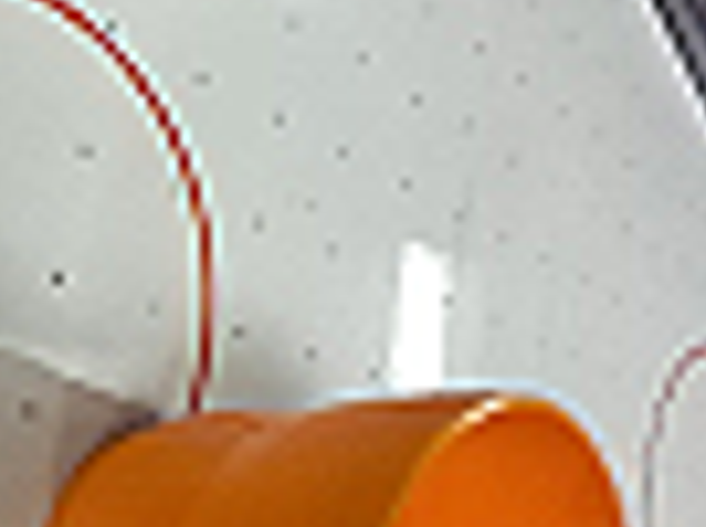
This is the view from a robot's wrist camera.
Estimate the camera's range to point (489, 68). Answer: 296 mm from the camera.
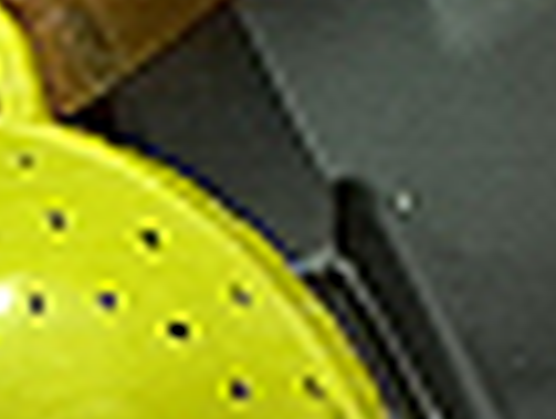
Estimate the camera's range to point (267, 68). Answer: 725 mm from the camera.
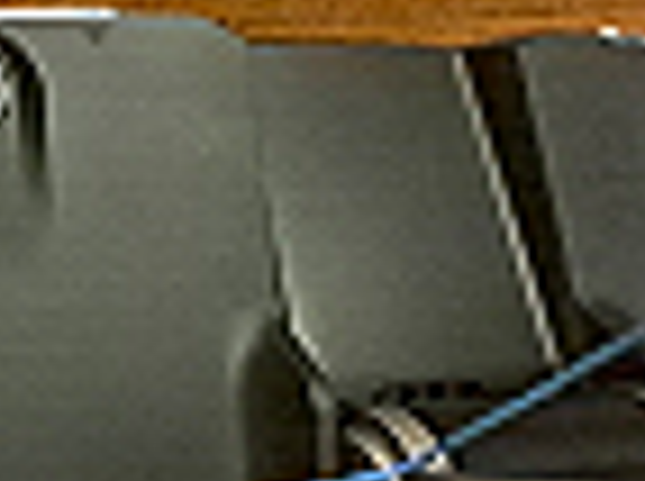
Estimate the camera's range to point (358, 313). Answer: 514 mm from the camera.
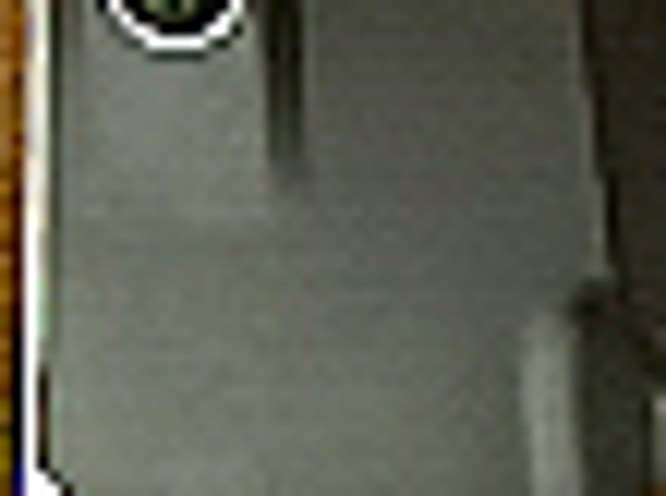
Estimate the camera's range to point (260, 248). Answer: 440 mm from the camera.
